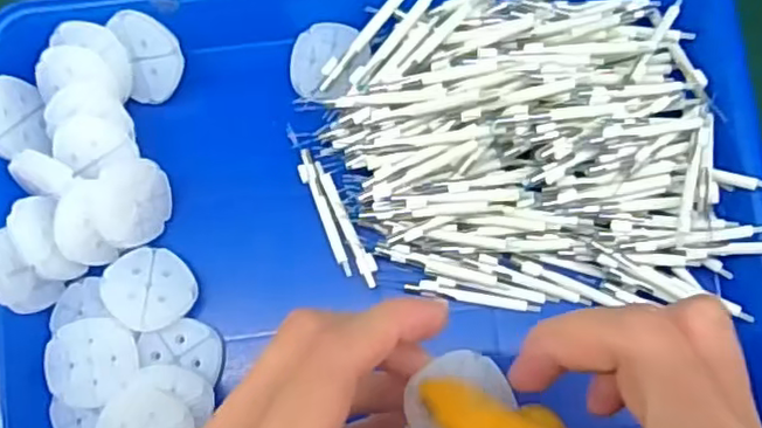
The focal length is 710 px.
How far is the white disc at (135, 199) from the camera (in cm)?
29.1
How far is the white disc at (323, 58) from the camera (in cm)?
31.4
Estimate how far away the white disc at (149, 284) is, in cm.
29.4
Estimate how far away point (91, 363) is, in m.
0.284
